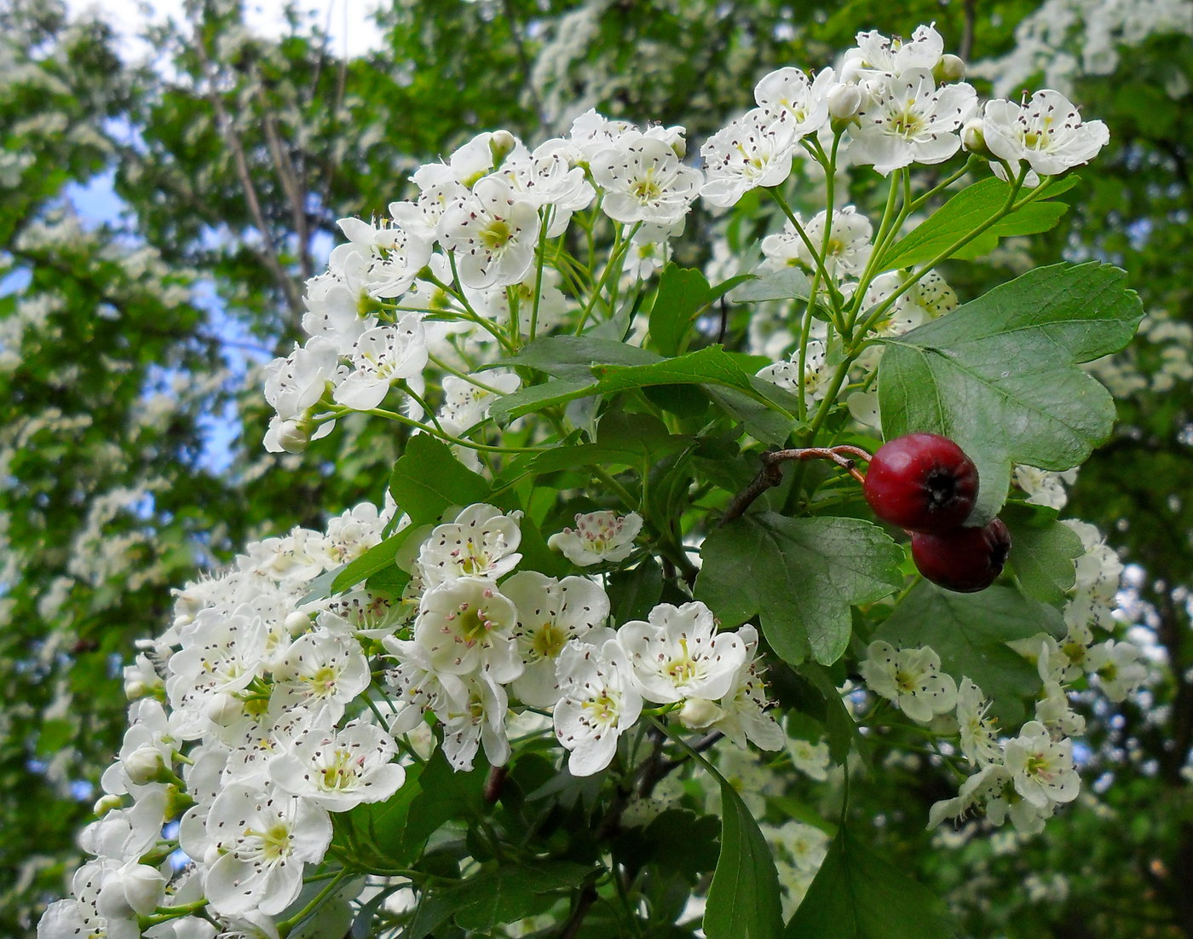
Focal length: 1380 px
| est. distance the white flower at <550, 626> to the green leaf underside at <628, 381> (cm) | 3 |
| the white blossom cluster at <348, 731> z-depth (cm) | 15 |
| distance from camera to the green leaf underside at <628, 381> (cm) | 15 |
